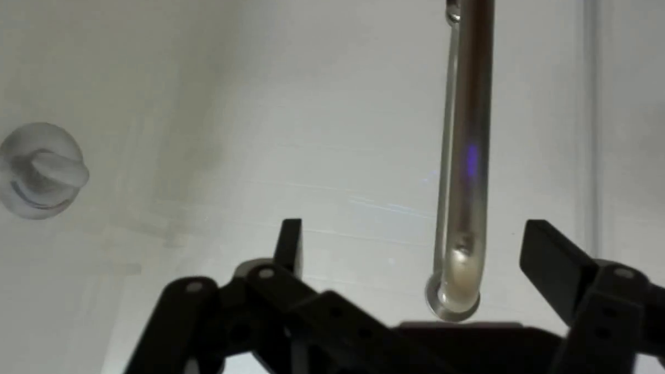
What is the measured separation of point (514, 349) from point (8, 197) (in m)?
0.815

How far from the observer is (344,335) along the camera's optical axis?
0.084 m

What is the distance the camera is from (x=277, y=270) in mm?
117

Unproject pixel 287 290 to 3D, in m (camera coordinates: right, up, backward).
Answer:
(-0.012, -0.028, -0.108)

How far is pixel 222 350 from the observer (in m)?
0.114

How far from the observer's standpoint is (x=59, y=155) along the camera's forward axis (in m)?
0.693

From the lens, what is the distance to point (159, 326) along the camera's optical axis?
0.094 metres

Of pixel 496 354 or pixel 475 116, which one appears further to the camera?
pixel 475 116

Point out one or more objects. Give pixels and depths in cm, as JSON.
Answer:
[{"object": "handle", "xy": [471, 150], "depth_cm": 20.1}]

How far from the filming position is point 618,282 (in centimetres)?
11.1

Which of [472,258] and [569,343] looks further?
[472,258]

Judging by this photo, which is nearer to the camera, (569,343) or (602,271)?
(569,343)

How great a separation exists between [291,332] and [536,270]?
0.332ft

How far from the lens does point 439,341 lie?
94 mm

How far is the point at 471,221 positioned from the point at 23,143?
0.735 meters

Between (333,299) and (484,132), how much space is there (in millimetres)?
144

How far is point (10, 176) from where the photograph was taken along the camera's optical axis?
0.654 m

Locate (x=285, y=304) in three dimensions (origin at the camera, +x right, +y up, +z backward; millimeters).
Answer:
(-11, -29, -100)
